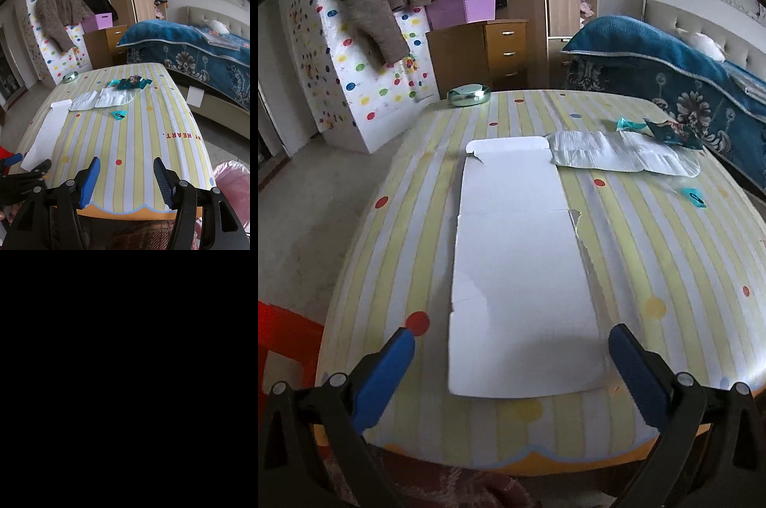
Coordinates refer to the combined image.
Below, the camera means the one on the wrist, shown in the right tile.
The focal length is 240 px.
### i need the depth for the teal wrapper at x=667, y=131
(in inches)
8.3 inches

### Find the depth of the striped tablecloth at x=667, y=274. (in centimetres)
13.3 centimetres

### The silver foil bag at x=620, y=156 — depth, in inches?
7.7 inches

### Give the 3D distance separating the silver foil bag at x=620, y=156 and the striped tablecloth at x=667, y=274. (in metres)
0.121 metres

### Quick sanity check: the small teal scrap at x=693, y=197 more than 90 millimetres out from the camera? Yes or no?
yes

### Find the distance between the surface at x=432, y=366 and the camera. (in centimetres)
11.1 centimetres

